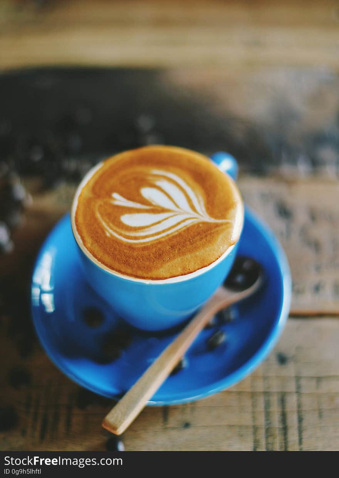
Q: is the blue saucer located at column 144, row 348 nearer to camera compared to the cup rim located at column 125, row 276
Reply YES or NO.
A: NO
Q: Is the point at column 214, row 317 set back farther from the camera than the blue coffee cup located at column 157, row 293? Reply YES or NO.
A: YES
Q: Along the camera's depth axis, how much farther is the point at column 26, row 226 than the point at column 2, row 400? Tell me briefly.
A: The point at column 26, row 226 is farther by 6.7 centimetres.
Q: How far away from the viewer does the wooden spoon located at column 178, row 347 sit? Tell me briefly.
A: I'd say 33.4 centimetres.
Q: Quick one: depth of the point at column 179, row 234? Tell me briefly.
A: Maybe 31.6 centimetres.
